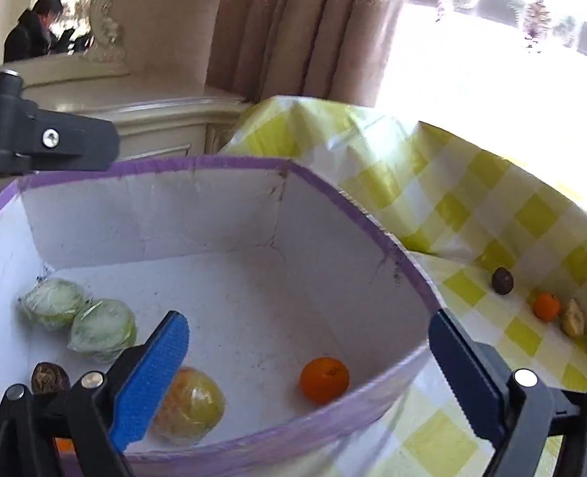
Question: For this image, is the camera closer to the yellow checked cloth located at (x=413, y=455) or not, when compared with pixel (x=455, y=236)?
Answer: Yes

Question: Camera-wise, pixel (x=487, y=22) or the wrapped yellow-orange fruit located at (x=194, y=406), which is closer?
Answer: The wrapped yellow-orange fruit located at (x=194, y=406), it seems.

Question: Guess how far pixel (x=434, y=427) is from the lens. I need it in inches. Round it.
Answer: Estimated at 9 in.

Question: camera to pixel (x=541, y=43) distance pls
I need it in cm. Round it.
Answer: Pixel (x=541, y=43) sits about 35 cm away.

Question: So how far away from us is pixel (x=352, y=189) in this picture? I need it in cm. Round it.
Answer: 40 cm, roughly.

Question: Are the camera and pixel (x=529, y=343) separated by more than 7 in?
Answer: Yes

